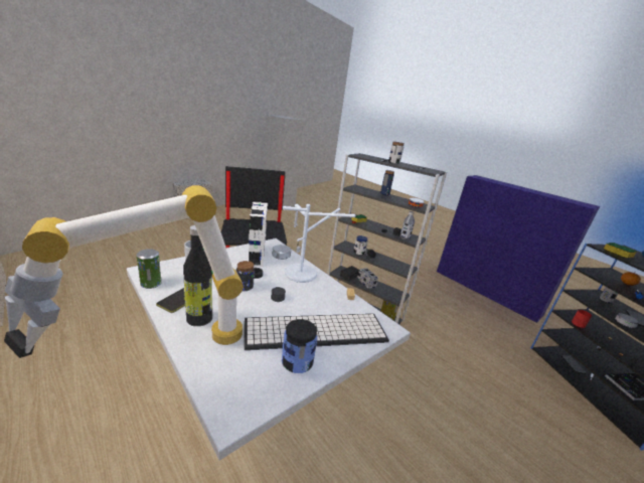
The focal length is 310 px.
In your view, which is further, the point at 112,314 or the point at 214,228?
the point at 112,314

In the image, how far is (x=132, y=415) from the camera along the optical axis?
1.36m

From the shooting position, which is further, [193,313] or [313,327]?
[193,313]

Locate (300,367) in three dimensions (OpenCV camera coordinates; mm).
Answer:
(-55, 322, 793)

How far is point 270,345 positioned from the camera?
0.87m

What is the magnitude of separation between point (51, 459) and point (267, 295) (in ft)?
3.38

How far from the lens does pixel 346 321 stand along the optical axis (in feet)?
3.29

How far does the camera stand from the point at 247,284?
1094 mm

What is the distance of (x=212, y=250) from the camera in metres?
0.74

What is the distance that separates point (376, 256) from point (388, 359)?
26.11 inches

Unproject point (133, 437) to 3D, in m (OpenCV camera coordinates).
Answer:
(-0.773, 0.802, 1.274)

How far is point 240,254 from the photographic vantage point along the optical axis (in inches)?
53.56

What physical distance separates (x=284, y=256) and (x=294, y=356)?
62.6cm

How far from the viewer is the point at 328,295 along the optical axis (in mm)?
1156

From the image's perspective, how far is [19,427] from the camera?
125.4 centimetres

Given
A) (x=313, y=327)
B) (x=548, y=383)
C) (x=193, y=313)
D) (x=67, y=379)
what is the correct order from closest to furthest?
(x=313, y=327) → (x=193, y=313) → (x=67, y=379) → (x=548, y=383)

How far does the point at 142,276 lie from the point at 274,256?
20.18 inches
